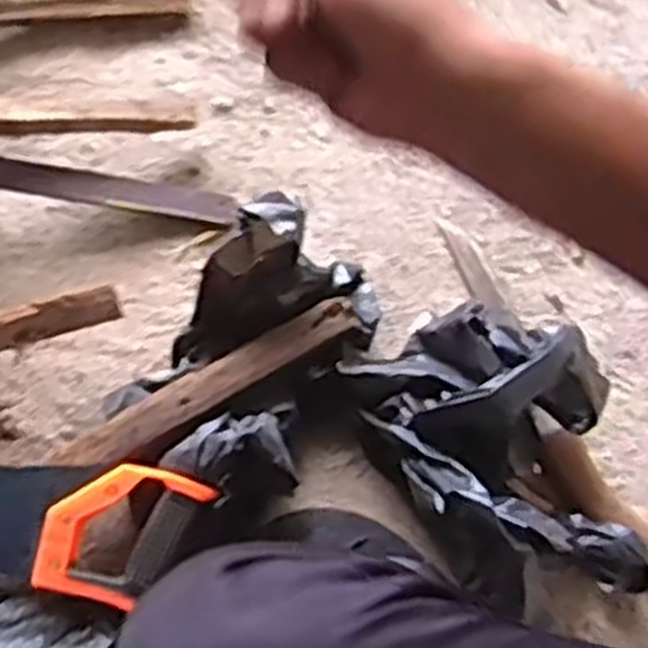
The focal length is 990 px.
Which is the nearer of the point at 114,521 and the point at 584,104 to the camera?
the point at 584,104

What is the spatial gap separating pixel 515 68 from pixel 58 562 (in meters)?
0.558

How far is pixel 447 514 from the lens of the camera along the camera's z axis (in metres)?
0.749

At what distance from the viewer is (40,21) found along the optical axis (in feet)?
3.466

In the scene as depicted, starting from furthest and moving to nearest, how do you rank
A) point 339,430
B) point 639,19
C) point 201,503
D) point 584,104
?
point 639,19
point 339,430
point 201,503
point 584,104

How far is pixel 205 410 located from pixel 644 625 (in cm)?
41.4

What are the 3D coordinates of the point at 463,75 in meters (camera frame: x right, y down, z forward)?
(0.055, -0.097, 0.410)

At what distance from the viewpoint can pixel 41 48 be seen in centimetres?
105.0

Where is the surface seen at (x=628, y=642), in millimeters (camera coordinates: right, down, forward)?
(255, 267, 821)

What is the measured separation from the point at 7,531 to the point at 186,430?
168 mm

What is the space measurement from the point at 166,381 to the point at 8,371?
0.513 ft

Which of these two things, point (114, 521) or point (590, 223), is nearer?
point (590, 223)

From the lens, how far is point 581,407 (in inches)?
32.59

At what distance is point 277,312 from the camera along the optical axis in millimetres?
882

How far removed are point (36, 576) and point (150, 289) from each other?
29.9 cm

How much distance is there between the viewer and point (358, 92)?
1.430 ft

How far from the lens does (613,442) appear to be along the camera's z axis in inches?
35.48

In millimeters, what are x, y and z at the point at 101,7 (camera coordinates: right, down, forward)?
(-233, -326, 1070)

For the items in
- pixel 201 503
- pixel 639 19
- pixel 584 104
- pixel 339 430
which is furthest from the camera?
pixel 639 19

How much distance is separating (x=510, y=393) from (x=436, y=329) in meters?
0.105

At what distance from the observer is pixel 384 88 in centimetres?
42.8

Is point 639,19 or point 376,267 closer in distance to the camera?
point 376,267

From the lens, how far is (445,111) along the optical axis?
1.383ft
